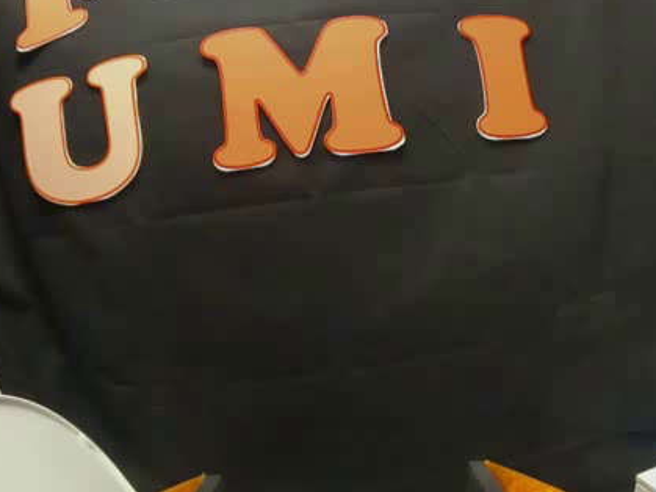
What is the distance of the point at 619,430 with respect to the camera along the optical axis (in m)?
1.114

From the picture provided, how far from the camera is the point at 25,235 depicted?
115.3 centimetres

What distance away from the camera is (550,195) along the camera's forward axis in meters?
1.064

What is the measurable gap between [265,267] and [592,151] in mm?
805

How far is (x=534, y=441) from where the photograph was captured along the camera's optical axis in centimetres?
113.1

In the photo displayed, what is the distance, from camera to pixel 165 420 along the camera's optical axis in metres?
1.207

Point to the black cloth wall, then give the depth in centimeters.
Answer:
(343, 317), 110.3 centimeters

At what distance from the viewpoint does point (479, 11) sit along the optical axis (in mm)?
1048

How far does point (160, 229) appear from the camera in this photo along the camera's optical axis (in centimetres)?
109.6

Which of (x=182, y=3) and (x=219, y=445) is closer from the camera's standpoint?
(x=182, y=3)

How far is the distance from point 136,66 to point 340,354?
878mm

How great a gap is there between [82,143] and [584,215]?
1165mm

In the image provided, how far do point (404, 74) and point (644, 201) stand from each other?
65.8 centimetres

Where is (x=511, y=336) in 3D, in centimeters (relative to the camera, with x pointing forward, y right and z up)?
(109.6, 41.6, -23.1)

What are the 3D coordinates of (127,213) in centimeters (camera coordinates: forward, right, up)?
(109.6, -45.2, 8.7)

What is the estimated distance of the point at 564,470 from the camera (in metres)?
1.139
